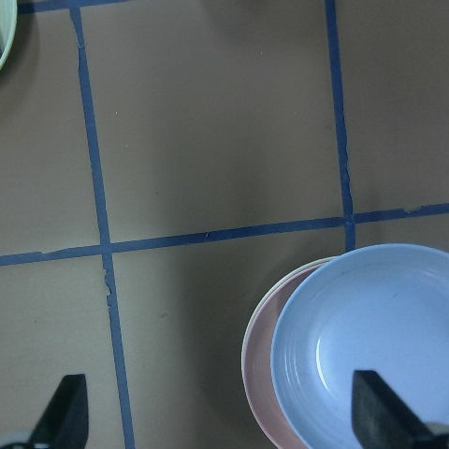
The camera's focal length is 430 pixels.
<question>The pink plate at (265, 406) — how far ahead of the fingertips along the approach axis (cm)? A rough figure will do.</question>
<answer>Approximately 25 centimeters.</answer>
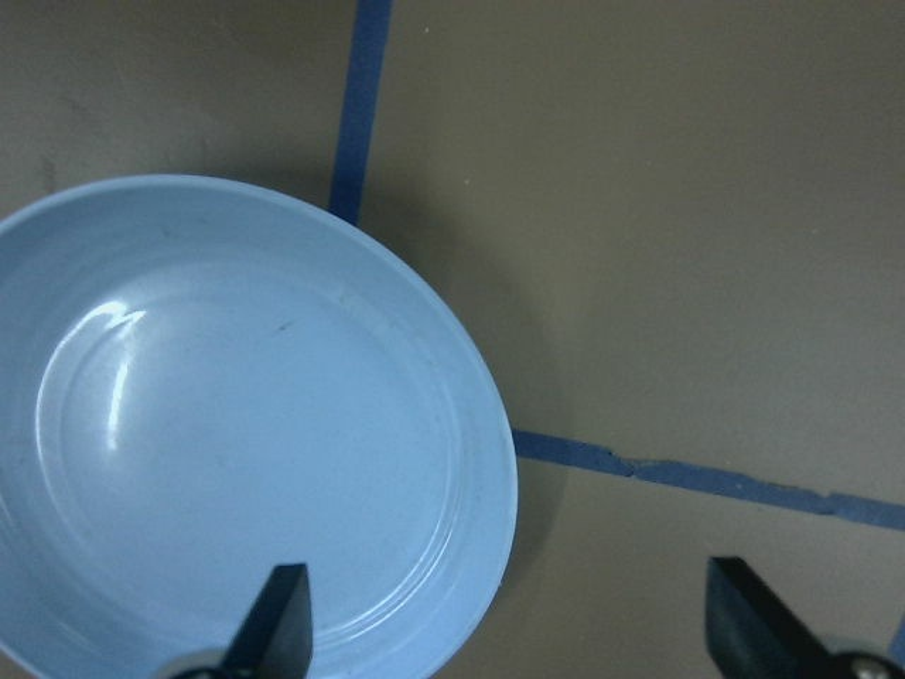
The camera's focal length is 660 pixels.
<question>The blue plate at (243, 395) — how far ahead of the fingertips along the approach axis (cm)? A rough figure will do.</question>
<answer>Approximately 7 centimeters.</answer>
